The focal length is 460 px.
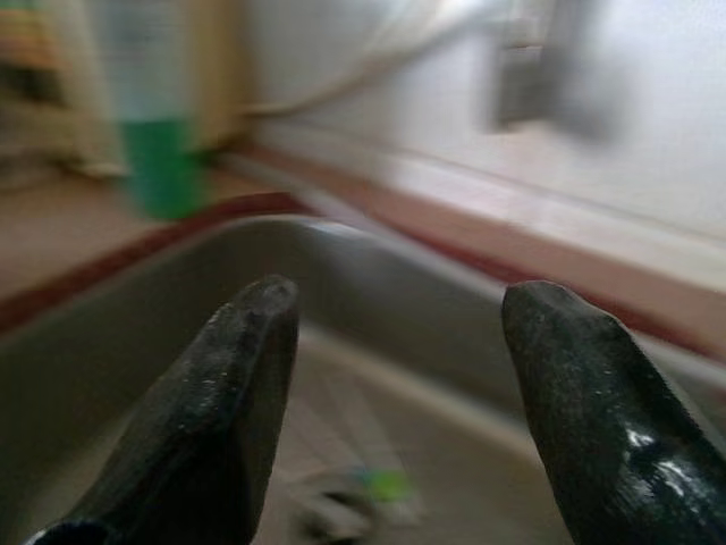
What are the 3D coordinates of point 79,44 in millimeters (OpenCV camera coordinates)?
(-201, -157, 320)

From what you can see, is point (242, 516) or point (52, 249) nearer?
point (242, 516)

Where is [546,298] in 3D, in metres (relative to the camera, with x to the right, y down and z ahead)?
(0.034, 0.006, 0.086)

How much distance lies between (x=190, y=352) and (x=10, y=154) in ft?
1.422

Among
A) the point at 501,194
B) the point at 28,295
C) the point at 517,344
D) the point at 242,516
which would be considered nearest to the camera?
the point at 242,516

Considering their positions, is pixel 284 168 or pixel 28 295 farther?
pixel 284 168

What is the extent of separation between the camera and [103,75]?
0.310 metres

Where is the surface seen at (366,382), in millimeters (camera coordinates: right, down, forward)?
(2, 112, 443)

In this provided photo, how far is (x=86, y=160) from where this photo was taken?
0.393m

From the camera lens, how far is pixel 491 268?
0.353 m

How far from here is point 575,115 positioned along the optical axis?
33.9 cm

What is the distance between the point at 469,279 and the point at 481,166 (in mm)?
111

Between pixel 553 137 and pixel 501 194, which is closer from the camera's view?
pixel 553 137

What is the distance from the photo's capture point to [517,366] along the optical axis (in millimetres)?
92

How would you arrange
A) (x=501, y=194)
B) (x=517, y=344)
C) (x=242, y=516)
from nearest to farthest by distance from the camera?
(x=242, y=516) → (x=517, y=344) → (x=501, y=194)

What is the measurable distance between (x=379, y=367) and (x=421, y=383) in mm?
44

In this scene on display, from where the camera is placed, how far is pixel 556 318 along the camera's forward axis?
0.078 metres

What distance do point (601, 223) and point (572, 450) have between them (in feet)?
1.126

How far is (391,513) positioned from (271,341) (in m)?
0.326

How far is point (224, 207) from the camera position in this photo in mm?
408

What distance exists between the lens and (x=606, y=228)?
1.199 ft

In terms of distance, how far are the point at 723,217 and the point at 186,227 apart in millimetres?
405

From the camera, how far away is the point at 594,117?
33.3 centimetres
